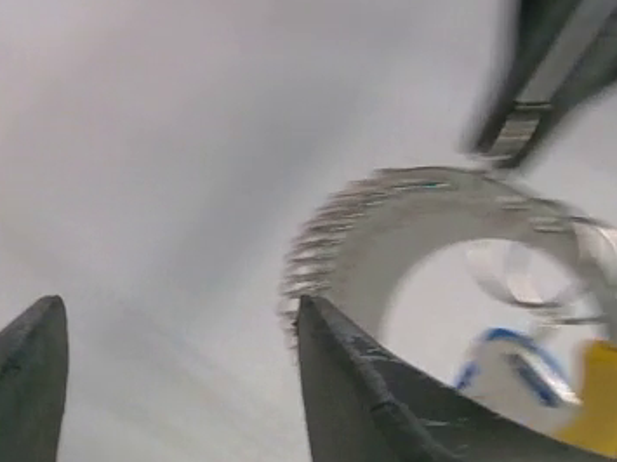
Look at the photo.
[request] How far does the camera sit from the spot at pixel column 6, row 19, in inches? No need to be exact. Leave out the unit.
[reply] 19
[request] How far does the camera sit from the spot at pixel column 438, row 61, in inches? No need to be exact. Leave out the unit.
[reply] 19
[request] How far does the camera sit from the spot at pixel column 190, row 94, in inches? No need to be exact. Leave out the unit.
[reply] 18
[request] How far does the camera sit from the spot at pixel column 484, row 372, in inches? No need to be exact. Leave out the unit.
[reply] 7
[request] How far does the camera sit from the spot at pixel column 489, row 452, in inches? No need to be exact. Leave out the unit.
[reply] 3
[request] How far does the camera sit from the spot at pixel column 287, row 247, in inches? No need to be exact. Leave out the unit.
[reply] 15
